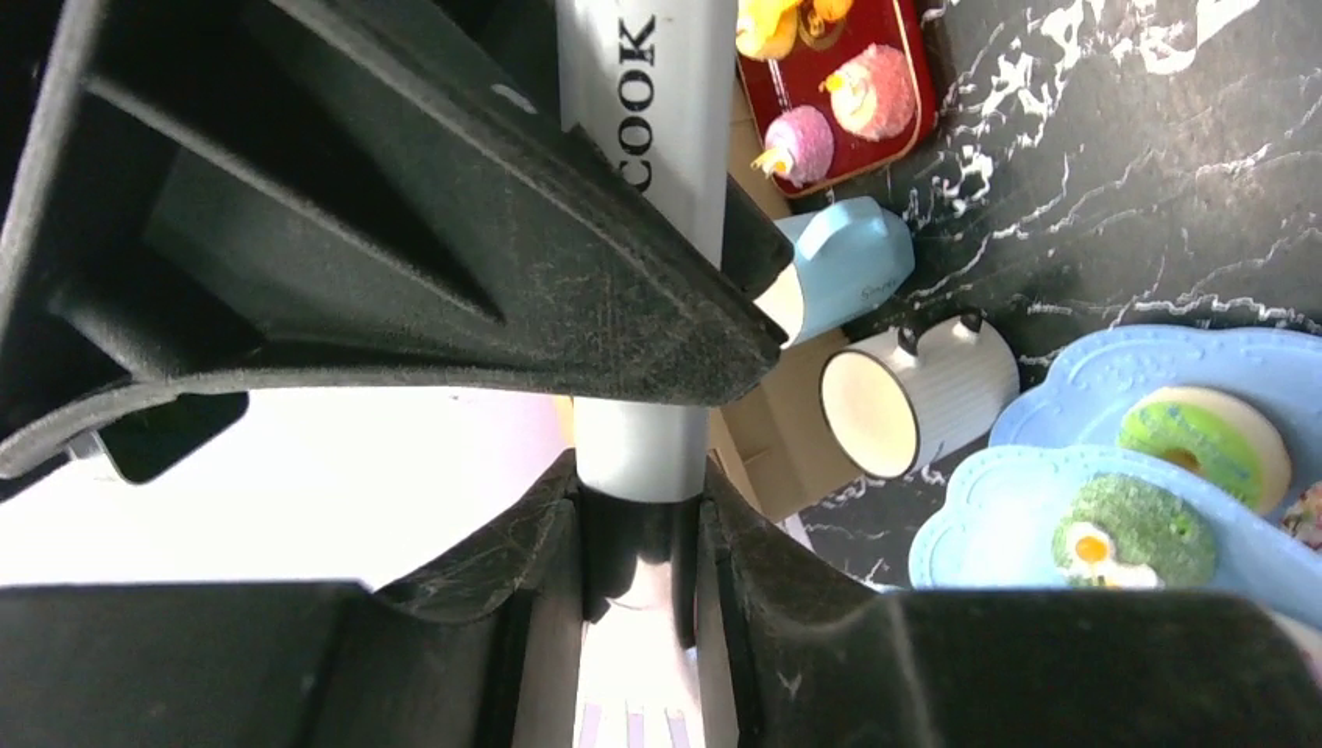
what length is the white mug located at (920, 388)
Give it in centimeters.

around 12.1 cm

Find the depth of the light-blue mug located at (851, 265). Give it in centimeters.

around 43.0 cm

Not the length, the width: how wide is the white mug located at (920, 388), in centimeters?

around 8.2 cm

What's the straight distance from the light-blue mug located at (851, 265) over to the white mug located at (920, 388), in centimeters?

around 9.2 cm

